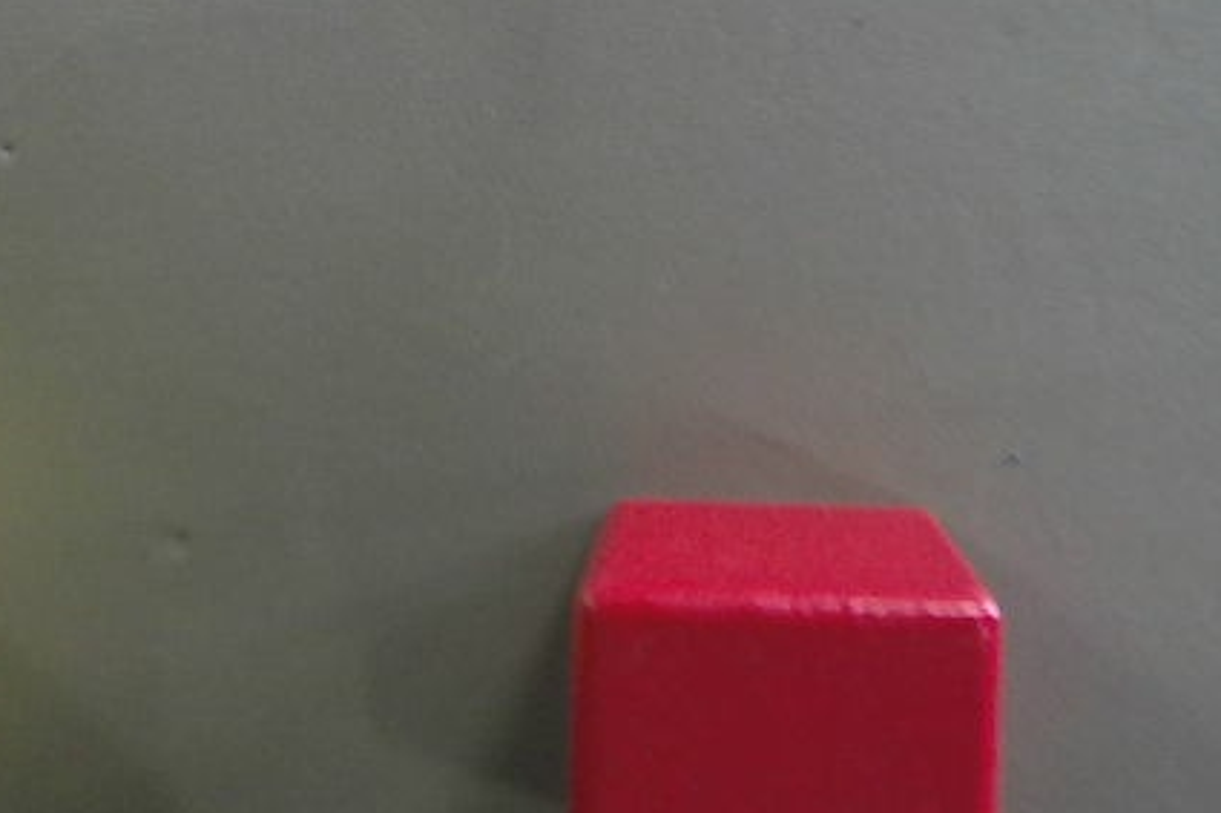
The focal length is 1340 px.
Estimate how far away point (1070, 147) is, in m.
0.201
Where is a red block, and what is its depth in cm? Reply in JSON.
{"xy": [791, 667], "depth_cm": 15.4}
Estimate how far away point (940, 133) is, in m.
0.201
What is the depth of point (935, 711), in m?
0.154
